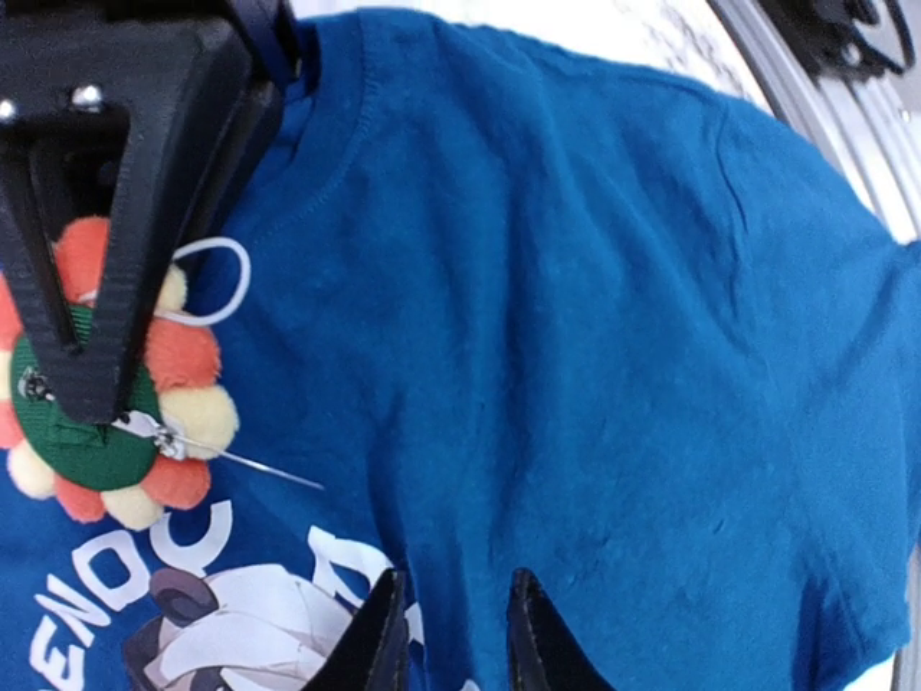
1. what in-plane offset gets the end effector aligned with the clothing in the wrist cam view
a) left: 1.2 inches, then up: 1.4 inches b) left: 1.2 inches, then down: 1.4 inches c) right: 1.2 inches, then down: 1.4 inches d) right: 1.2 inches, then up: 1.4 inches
d)
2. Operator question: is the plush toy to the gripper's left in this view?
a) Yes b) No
a)
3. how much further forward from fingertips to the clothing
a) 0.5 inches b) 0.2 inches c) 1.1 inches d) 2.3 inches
d)
